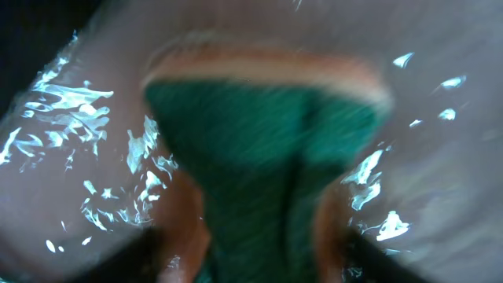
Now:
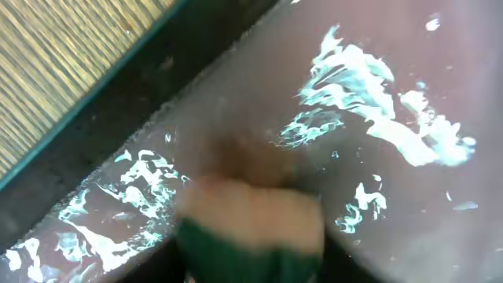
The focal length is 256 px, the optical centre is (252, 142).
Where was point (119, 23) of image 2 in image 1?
out of view
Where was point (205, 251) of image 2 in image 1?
moved
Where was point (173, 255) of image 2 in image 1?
on the gripper
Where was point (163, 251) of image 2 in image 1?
on the gripper
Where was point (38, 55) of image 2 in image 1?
out of view
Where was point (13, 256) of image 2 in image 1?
out of view
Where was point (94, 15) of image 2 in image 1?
out of view
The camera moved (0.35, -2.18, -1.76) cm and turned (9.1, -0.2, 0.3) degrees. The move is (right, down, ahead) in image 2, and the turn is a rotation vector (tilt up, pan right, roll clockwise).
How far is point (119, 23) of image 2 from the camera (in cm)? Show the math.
Same point in image 1: out of view, so can't triangulate
Depth ≈ 8.0 cm
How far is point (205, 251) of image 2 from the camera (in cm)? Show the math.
Same point in image 1: it moved, so can't triangulate
Depth ≈ 6.5 cm
